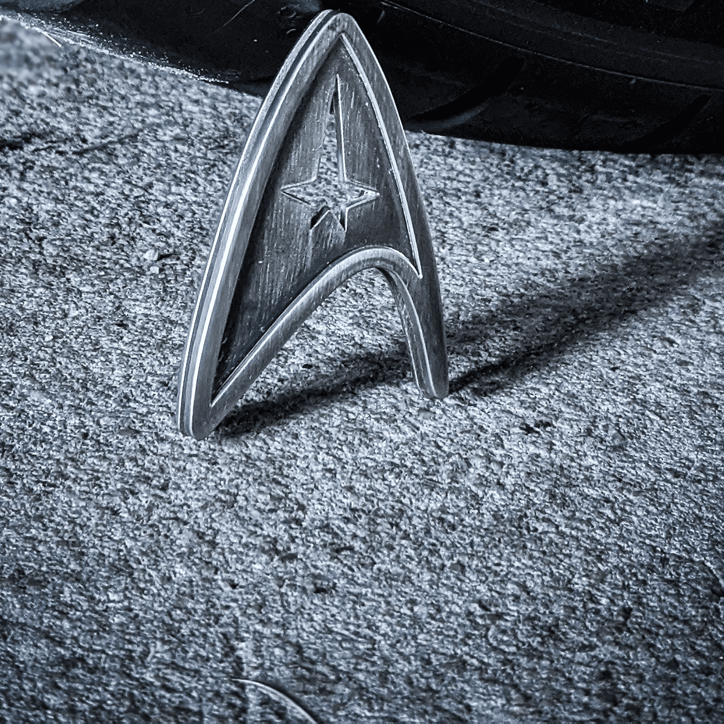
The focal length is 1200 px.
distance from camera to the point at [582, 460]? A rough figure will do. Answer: 0.16 m
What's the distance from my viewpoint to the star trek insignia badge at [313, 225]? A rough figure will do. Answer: 0.15 m
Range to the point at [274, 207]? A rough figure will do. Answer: 0.15 m
